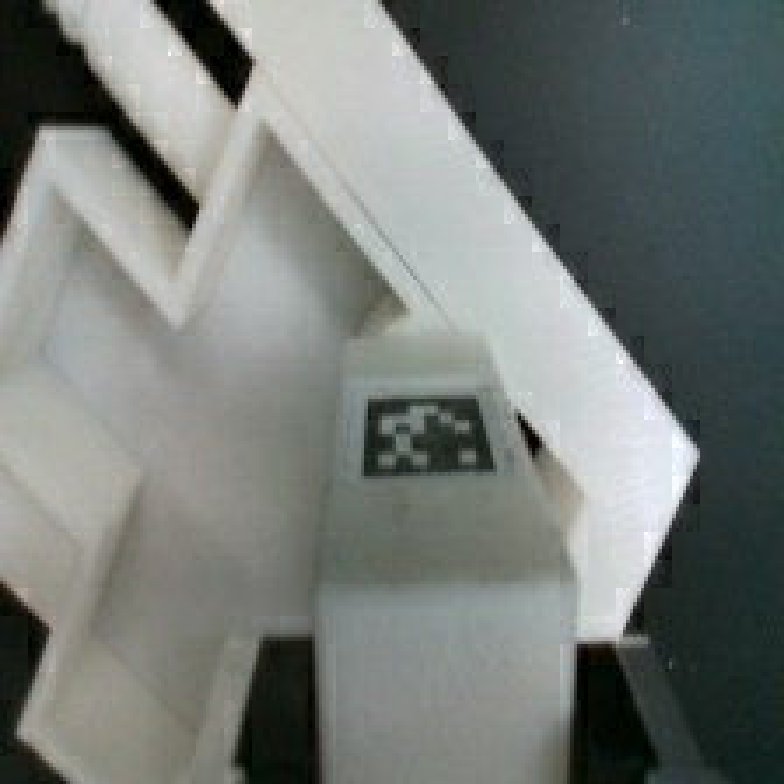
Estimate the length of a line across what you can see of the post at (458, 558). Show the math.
Real span ≈ 3.0 cm
Edges: (320, 558), (568, 558)
Apparent span = 568 − 320 = 248 px
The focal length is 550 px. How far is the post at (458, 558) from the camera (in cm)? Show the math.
Depth = focal length × real span ÷ apparent span = 550 × 3.0 ÷ 248 = 6.7 cm
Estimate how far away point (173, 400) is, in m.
0.15
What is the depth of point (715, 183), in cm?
15.0
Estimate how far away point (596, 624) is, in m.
0.13
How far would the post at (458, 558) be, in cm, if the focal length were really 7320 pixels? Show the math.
Depth = focal length × real span ÷ apparent span = 7320 × 3.0 ÷ 248 = 88.5 cm
